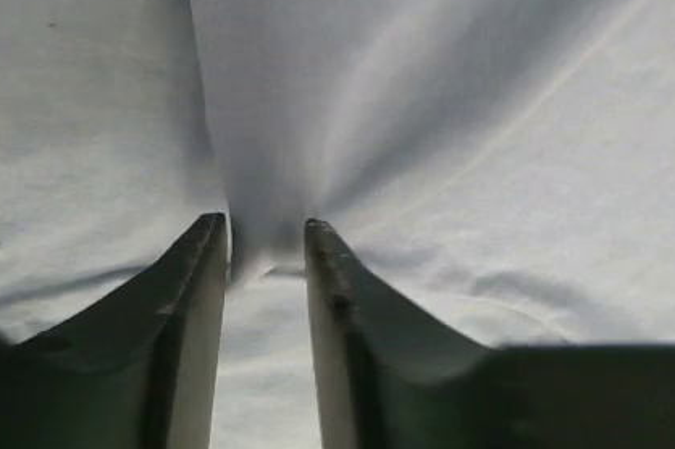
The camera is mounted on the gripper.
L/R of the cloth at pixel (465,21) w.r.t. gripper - right
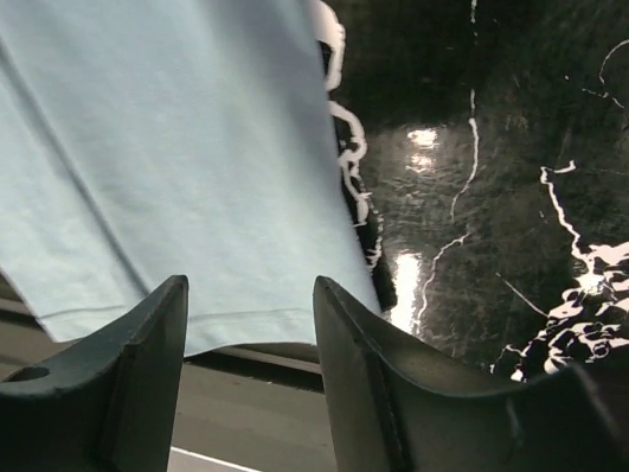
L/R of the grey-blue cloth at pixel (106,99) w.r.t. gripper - left
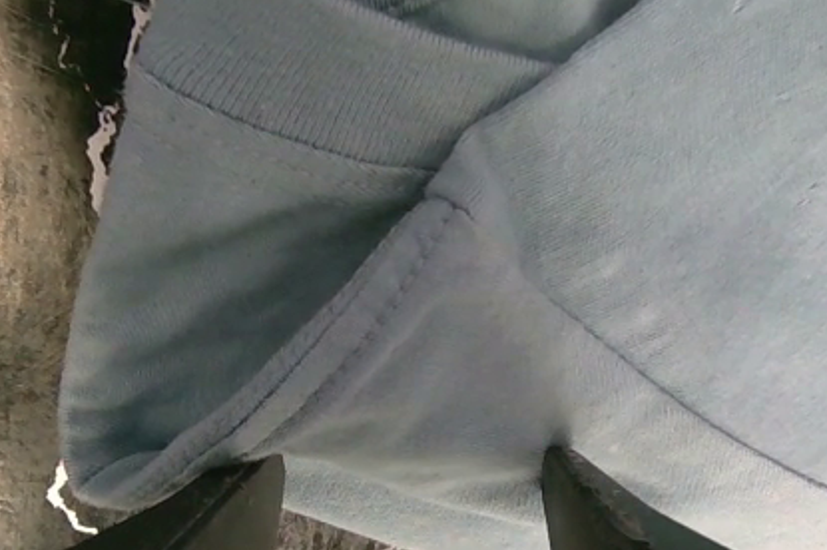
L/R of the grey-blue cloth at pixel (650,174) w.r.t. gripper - right
